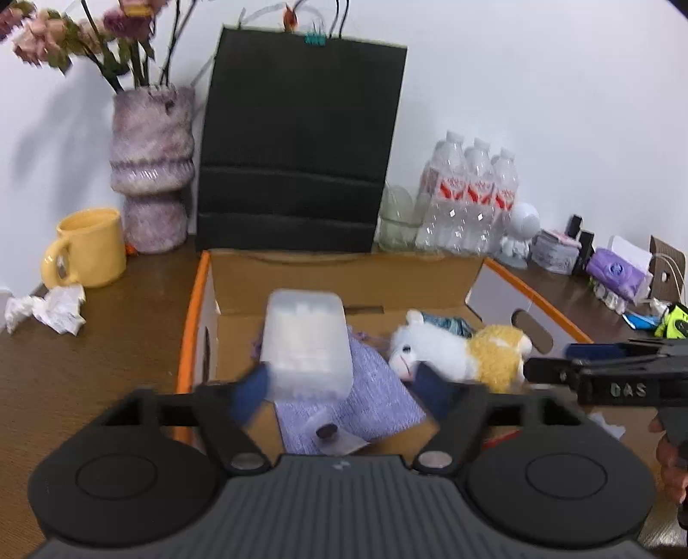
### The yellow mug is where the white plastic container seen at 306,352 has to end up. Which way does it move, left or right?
left

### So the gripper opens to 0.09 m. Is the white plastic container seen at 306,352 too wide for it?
no

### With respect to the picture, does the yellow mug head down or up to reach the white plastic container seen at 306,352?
down

